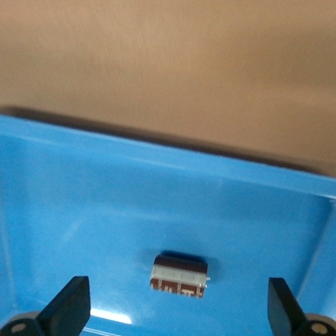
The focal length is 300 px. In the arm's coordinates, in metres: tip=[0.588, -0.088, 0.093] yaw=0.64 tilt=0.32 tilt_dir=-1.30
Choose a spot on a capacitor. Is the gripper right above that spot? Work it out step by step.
Capacitor: pixel (177, 276)
Where the gripper would land: (199, 210)
Error right in the image: about -0.017 m
Error up in the image: about -0.051 m
Image right, in the arm's axes = (cos(yaw), sin(yaw)) = (cos(0.64), sin(0.64)) = (0.802, 0.597)
Image up, in the arm's axes = (-sin(yaw), cos(yaw)) = (-0.597, 0.802)
Move = error right * image right + error up * image up = -0.017 * (0.802, 0.597) + (-0.051) * (-0.597, 0.802) = (0.017, -0.051) m
Target = tip + move = (0.588, -0.088) + (0.017, -0.051) = (0.605, -0.139) m
Length of the move = sqrt(0.017^2 + (-0.051)^2) = 0.054 m
Lined up (within 0.02 m)? 0.054 >= 0.02, so no
